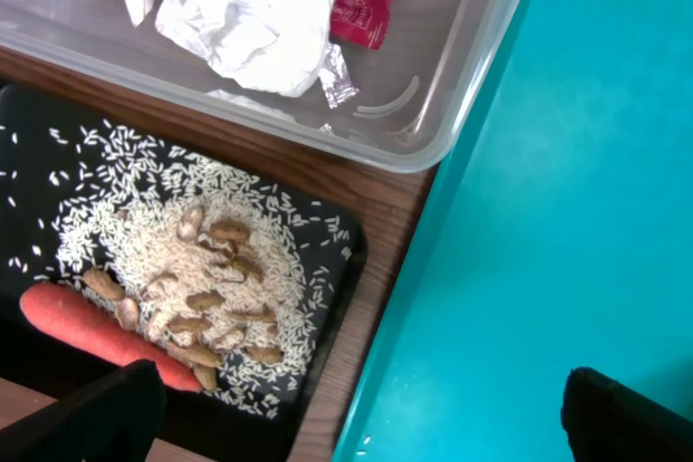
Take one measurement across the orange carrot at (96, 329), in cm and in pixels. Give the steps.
Physical size ≈ 12.3 cm
Opposite edges: (22, 295), (192, 373)
Size in pixels = sqrt((192 - 22)^2 + (373 - 295)^2) = 187 px
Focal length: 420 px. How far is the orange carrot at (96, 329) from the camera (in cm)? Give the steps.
Distance from the camera = focal length * physical size / size in pixels = 420 * 12.3 / 187 = 27.6 cm
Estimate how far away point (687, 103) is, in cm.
23.5
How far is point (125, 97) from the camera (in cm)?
26.5
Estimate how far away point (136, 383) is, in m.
0.09
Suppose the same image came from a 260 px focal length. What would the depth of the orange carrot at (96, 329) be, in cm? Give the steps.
Distance from the camera = focal length * physical size / size in pixels = 260 * 12.3 / 187 = 17.1 cm
